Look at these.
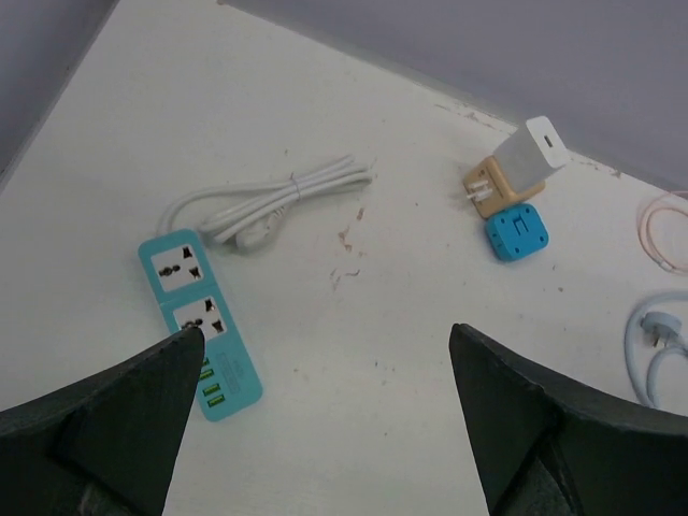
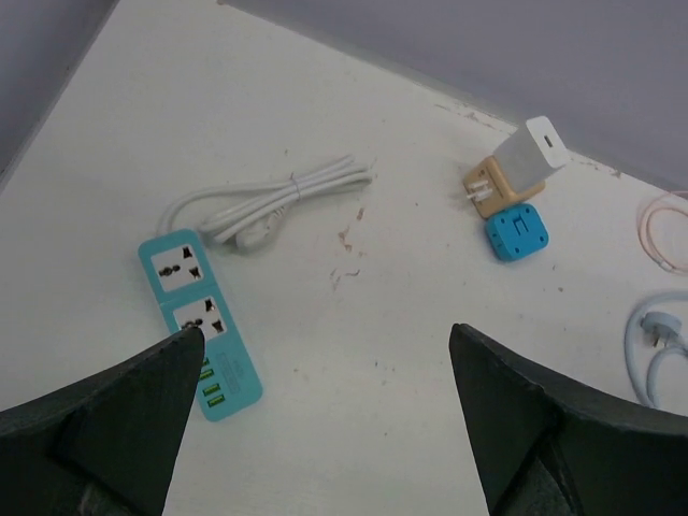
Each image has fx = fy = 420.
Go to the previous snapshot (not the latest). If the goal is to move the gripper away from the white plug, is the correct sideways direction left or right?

Left

